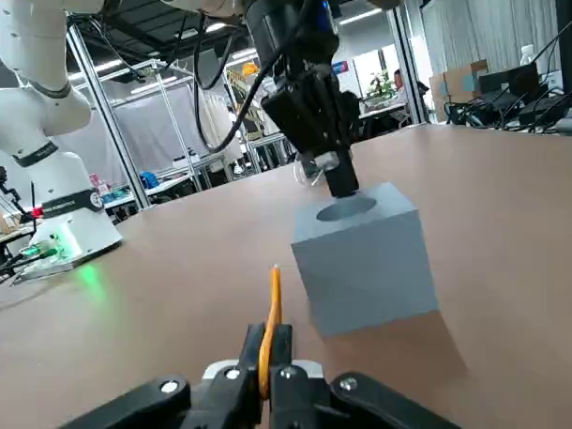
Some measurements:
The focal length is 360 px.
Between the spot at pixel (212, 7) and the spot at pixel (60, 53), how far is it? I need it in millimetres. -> It comes to 531 millimeters.
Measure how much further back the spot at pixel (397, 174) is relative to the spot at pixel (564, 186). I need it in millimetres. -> That's about 304 millimeters.
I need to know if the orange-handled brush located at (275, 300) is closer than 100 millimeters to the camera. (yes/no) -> No.
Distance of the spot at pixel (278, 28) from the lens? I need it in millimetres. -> 294 millimeters, roughly.
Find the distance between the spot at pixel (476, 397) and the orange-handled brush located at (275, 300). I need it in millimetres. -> It comes to 119 millimeters.
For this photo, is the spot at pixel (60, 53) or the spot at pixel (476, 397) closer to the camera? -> It's the spot at pixel (476, 397).
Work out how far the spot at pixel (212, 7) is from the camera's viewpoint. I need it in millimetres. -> It's about 391 millimeters away.
